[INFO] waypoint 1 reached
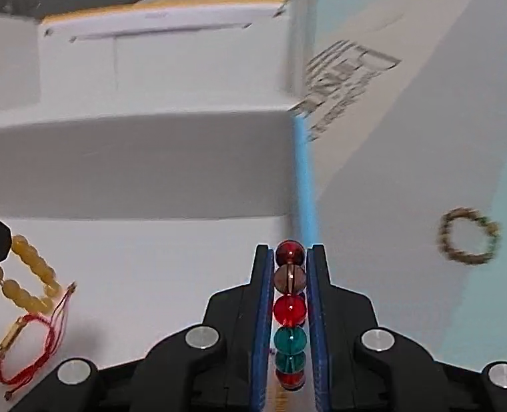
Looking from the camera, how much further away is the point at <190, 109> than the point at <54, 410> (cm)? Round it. Around 22 cm.
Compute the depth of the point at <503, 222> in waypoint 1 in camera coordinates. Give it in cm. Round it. Around 33 cm.
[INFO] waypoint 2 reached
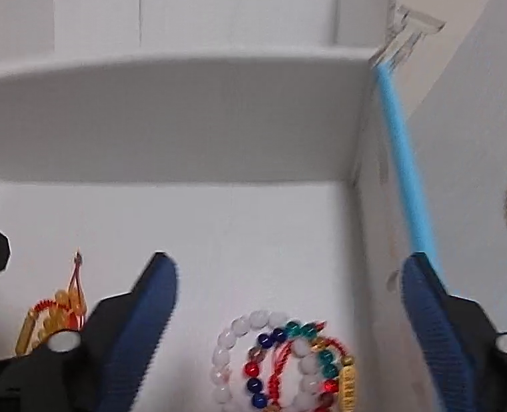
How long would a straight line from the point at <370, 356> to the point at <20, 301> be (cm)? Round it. Around 25 cm.
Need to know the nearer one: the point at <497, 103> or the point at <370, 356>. The point at <370, 356>.
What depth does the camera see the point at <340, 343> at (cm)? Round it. Around 24 cm.
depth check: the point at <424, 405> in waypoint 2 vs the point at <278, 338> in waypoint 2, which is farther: The point at <278, 338> in waypoint 2.
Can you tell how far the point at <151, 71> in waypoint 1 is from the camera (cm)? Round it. Around 48 cm.
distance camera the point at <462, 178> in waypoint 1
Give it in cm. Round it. Around 37 cm.
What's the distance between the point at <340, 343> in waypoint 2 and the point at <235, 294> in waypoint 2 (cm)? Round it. Around 8 cm.
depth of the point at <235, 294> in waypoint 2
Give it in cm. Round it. Around 27 cm.
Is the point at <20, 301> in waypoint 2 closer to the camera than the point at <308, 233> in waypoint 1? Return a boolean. False
